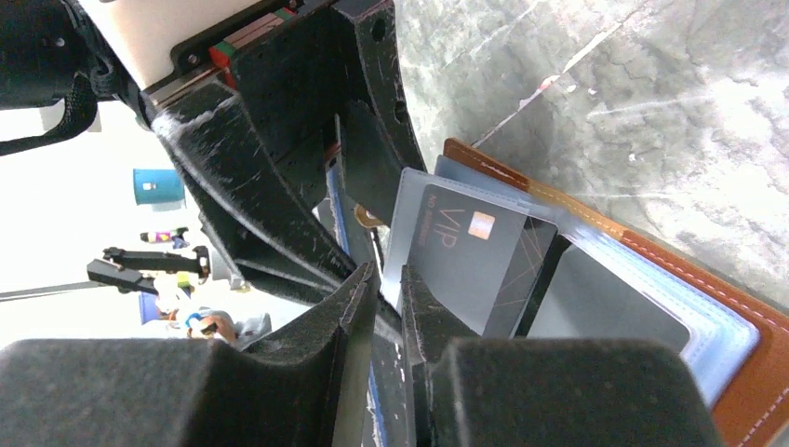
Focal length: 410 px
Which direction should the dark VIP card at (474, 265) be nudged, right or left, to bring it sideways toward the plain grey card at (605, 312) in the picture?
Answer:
right
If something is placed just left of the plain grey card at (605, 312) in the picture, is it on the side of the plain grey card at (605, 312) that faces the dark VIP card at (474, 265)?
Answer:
yes
